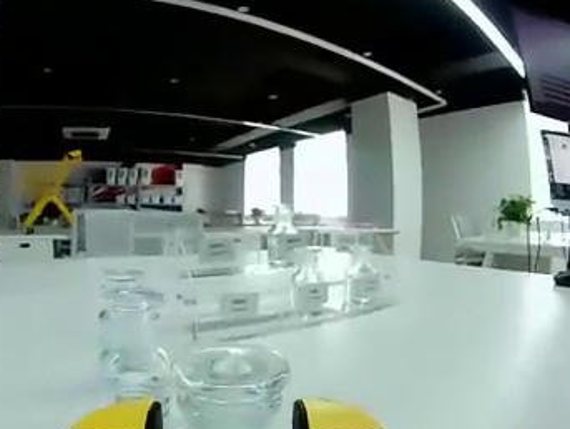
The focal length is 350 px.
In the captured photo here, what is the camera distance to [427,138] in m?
5.512

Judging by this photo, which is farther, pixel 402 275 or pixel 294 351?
pixel 402 275

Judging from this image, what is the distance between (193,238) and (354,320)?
0.799ft

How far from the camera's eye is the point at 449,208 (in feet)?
17.050

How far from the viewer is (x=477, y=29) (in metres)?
2.527

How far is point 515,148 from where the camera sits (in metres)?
4.281

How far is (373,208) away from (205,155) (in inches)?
116.70

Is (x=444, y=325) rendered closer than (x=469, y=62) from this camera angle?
Yes

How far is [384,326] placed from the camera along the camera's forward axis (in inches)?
16.98

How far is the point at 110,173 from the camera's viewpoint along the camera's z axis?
206.25 inches

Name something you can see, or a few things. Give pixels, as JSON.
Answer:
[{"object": "clear reagent rack", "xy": [265, 300]}]

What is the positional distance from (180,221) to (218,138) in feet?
15.642

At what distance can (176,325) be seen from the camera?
0.372 metres

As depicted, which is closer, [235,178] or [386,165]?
[386,165]

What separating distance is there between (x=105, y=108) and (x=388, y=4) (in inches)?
159.34

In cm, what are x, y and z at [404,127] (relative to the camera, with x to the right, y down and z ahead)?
(172.1, -122.5, 468.6)

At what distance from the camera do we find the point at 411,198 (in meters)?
4.697

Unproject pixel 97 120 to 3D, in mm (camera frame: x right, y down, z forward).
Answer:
(-2954, -1559, 4924)
